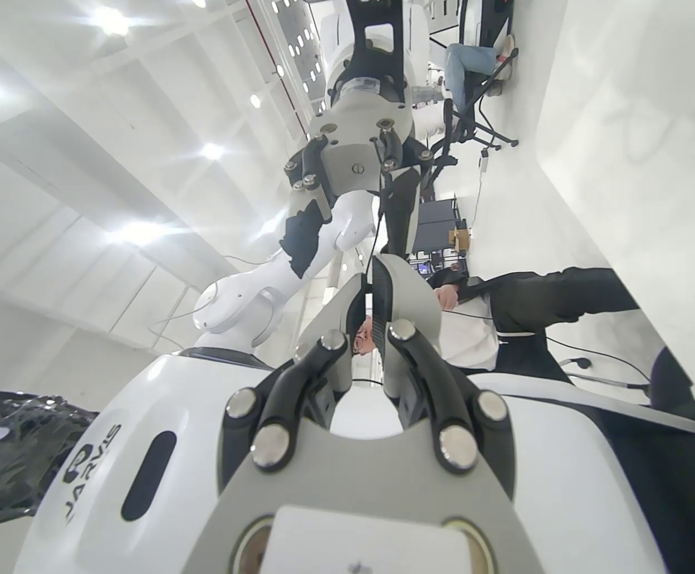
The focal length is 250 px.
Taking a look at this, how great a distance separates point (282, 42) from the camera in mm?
4466

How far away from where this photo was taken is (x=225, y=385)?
13.70 inches

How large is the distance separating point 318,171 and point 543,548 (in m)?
0.36

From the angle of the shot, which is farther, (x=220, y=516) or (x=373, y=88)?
(x=373, y=88)

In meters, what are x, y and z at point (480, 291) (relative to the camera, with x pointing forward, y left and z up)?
(1.031, -0.584, -0.018)

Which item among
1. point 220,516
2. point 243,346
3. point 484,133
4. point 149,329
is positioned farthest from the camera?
point 149,329

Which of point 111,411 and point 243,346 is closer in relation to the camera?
point 111,411

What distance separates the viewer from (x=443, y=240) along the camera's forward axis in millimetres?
4378

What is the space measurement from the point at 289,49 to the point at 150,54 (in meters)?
2.50

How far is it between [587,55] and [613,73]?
0.05m

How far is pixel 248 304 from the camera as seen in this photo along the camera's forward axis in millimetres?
465

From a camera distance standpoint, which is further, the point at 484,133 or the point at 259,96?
the point at 259,96

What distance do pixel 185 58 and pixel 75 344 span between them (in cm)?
405.9

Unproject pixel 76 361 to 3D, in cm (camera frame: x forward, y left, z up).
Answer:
(335.1, 321.3, -87.0)

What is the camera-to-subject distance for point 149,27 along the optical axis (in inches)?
124.66

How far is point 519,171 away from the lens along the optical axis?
6.547 ft

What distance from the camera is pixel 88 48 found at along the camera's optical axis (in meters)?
2.83

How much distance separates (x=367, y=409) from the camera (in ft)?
1.07

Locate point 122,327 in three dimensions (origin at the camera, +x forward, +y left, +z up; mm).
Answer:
(3677, 2985, -522)

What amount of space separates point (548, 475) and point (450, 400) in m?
0.29

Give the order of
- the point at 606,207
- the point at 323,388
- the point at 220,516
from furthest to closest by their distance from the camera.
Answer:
the point at 606,207 > the point at 323,388 > the point at 220,516

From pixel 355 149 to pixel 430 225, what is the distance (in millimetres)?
4675

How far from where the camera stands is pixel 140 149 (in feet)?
10.97
